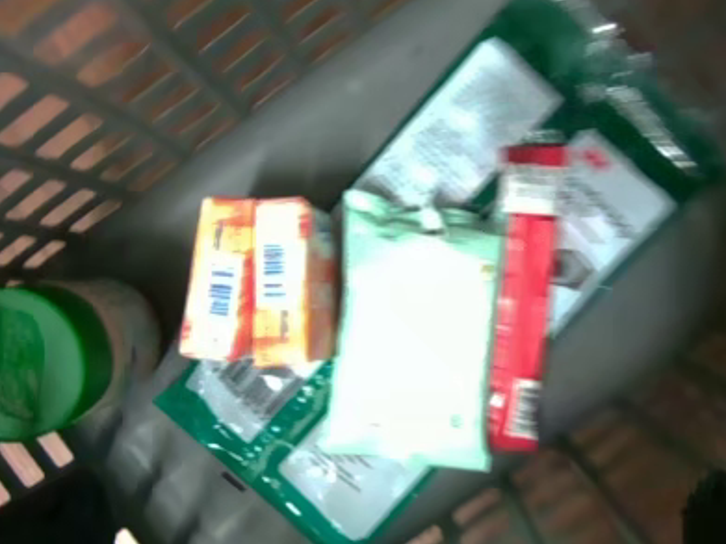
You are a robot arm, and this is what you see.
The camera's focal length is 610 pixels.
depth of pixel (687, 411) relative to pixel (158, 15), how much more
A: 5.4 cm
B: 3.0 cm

A

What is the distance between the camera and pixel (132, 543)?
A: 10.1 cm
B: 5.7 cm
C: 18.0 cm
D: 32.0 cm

D

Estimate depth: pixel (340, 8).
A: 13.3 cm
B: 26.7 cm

B

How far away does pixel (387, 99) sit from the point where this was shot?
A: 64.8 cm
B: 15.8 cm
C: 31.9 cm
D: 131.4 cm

C

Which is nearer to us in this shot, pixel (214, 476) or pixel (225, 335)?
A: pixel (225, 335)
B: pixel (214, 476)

A

